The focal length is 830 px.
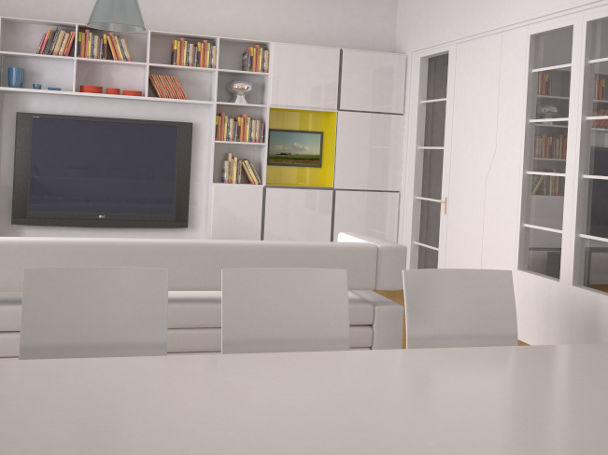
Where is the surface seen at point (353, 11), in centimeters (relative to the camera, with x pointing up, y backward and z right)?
(236, -890, 54)

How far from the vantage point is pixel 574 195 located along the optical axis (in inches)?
223

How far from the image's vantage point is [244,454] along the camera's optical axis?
1778 mm

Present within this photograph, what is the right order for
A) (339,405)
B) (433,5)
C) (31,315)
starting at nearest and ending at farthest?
(339,405) → (31,315) → (433,5)

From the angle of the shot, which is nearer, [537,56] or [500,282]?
[500,282]

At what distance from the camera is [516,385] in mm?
2379

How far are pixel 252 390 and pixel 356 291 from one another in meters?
3.07

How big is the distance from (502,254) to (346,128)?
2.60 meters

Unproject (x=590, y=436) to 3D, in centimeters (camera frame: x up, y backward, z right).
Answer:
(-49, -195, 68)

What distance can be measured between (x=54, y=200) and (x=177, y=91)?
158 centimetres

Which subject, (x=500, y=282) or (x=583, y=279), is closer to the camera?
(x=500, y=282)

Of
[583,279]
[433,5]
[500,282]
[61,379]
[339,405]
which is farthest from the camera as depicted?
[433,5]

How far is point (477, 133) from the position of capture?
710cm

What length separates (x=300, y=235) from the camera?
859 cm

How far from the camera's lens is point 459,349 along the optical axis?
2.81 metres

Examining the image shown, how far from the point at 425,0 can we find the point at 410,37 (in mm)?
495

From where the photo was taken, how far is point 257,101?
8.64m

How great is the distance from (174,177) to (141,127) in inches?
23.5

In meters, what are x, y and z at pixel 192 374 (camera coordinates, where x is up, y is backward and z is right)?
(-0.41, -2.38, -0.31)

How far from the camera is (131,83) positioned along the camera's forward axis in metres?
8.30

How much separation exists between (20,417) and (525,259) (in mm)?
5023

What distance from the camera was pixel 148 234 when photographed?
8.51 metres

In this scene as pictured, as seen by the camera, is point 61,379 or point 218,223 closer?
point 61,379
